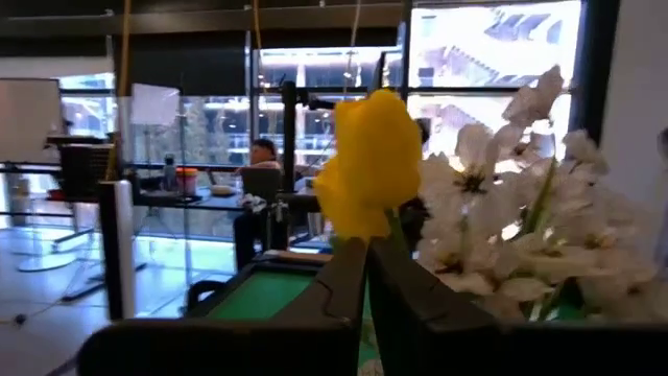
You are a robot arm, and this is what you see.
As for the spot at 75,214 and the spot at 135,312, the farther away is the spot at 75,214.
Measured point to point, the spot at 206,258 and the spot at 395,81 are 2.6 metres apart.
The picture puts the spot at 395,81 at a depth of 3.4 metres.
distance from the spot at 52,113 to the spot at 62,196 is roughly 1.7 metres
In the real scene, the spot at 135,312 and the spot at 75,214 are separated by 2.1 metres, point to point.
Ranking the spot at 62,196 and the spot at 52,113 by depth, the farther comes out as the spot at 52,113.
